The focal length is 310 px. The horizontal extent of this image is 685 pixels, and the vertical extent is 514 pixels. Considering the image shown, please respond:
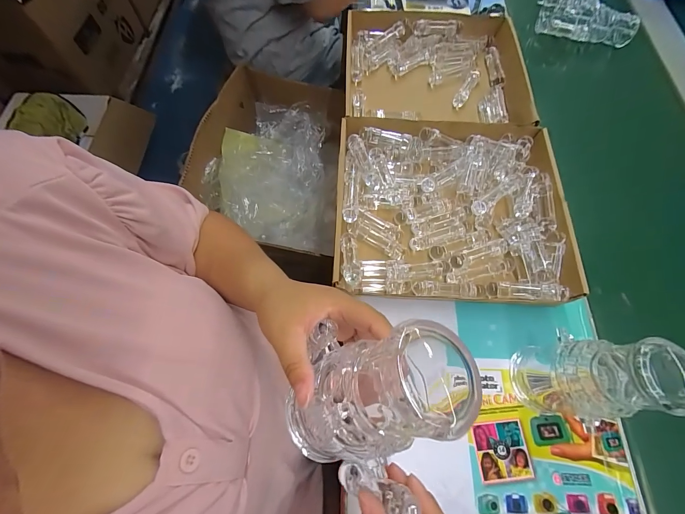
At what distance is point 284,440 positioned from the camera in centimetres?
38.6

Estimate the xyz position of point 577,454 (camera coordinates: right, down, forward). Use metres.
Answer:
(0.275, 0.230, 0.366)

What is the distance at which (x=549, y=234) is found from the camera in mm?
417

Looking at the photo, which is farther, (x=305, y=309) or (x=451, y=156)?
(x=451, y=156)

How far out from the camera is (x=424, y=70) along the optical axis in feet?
1.943

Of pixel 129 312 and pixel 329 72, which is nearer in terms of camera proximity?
pixel 129 312

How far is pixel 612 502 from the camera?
13.71 inches

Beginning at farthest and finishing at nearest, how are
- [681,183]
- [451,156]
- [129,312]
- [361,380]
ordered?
1. [681,183]
2. [451,156]
3. [129,312]
4. [361,380]

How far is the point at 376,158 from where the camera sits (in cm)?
47.4

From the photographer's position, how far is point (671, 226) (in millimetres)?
674

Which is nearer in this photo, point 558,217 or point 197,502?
point 197,502

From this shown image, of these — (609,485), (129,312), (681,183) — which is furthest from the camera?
(681,183)

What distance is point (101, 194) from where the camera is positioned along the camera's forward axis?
22.8cm

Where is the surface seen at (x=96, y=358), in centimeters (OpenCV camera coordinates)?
(-15.8, 6.5, 20.1)

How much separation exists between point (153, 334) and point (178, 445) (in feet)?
0.274

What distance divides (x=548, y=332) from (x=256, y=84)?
2.560ft

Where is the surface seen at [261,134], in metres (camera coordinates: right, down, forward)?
(-0.205, -0.308, 0.791)

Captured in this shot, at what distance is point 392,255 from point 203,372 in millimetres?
283

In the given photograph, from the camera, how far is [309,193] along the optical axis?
29.13 inches

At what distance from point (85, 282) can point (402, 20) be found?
65.1 cm

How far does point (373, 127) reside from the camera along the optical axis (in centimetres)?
48.6

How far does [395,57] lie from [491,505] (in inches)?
27.12

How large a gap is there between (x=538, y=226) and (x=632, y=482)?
1.031 feet
